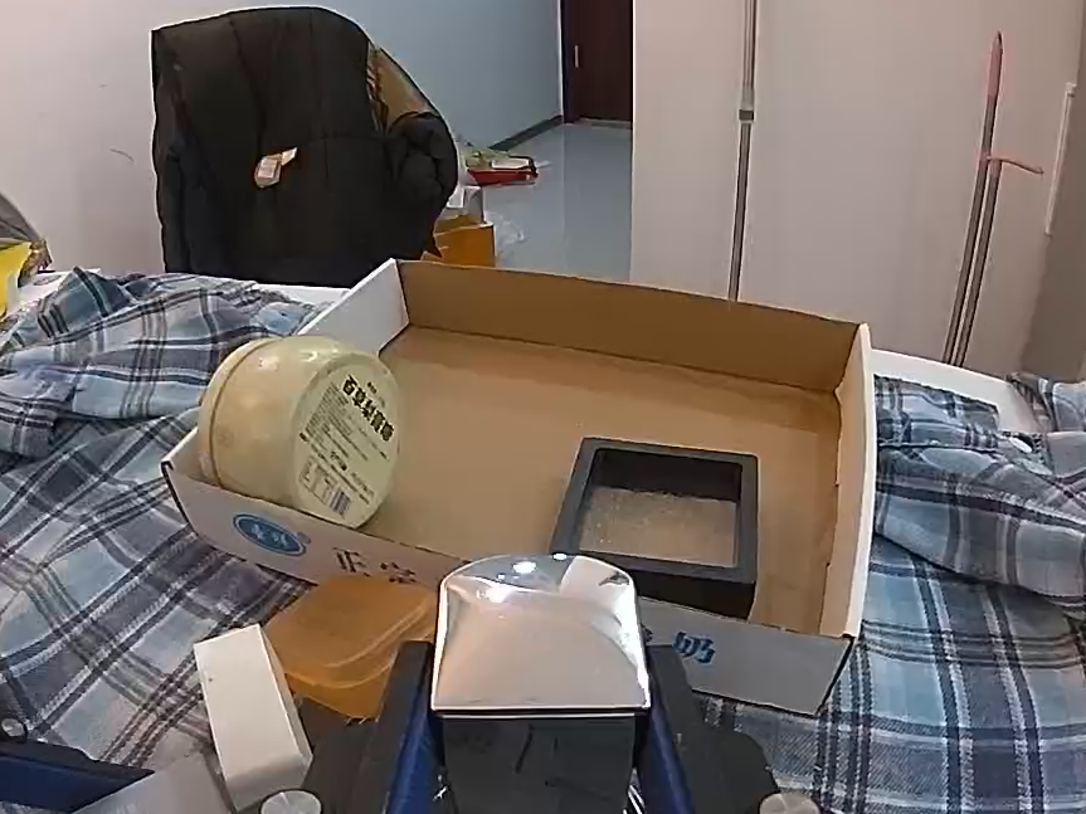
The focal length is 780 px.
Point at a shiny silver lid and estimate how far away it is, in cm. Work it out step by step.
Pixel: (534, 634)
Edge pixels: (437, 636), (641, 632)
Span in the image = sqrt((641 - 437)^2 + (636 - 632)^2) = 204 px
True span: about 3.0 cm
Depth = focal length * true span / span in the image = 780 * 3.0 / 204 = 11.5 cm
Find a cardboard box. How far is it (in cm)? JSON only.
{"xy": [514, 367], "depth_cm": 37.3}
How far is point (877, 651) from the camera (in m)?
0.234
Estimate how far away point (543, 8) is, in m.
3.716
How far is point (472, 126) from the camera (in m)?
3.355
